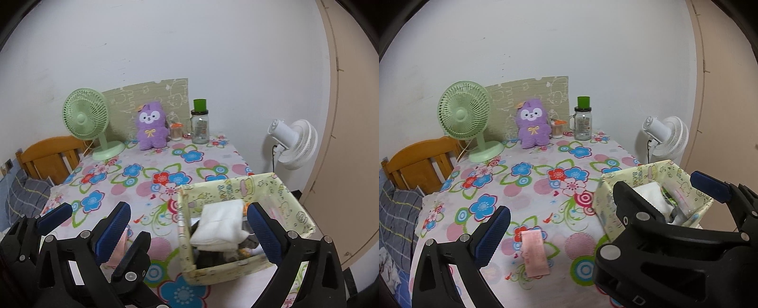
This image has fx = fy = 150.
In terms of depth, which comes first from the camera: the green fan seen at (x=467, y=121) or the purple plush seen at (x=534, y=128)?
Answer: the green fan
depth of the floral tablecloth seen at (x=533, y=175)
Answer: 16.7 inches
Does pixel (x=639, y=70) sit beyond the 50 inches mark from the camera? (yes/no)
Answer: no
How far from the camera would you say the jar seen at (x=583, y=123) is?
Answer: 23.1 inches
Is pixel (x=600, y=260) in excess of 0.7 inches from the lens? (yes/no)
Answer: yes
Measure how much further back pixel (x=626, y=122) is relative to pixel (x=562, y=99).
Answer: 5.7 inches
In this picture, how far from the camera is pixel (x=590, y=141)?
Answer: 24.4 inches
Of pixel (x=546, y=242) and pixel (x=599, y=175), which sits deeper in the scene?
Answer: pixel (x=599, y=175)
